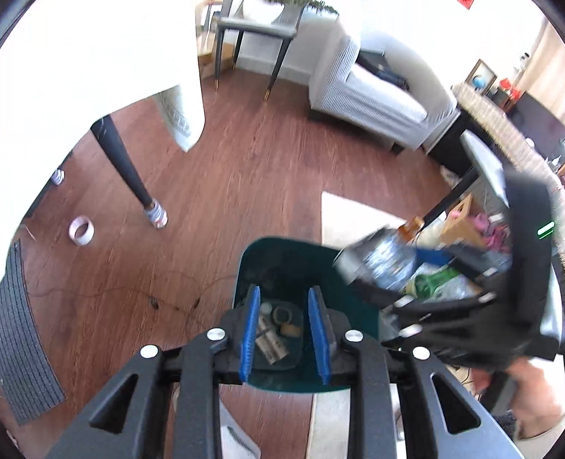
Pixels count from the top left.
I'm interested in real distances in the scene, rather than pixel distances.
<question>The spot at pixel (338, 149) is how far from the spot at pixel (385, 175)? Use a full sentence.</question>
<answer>Going straight from the spot at pixel (385, 175) to the spot at pixel (338, 149) covers 272 mm.</answer>
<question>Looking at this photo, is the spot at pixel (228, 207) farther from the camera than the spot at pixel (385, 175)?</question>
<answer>No</answer>
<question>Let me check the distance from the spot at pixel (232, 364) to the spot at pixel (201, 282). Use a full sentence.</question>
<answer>Going straight from the spot at pixel (232, 364) to the spot at pixel (201, 282) covers 523 mm.</answer>
